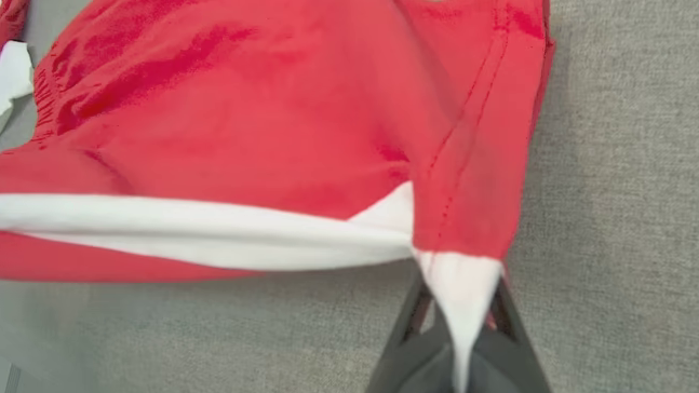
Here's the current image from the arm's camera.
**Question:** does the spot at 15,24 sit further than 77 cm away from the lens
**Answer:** no

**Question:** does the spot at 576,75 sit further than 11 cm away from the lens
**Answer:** yes

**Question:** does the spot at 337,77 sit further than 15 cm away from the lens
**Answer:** yes

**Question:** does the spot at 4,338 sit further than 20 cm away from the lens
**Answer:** yes

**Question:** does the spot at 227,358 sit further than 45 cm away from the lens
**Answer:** no

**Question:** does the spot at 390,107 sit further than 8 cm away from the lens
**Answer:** yes

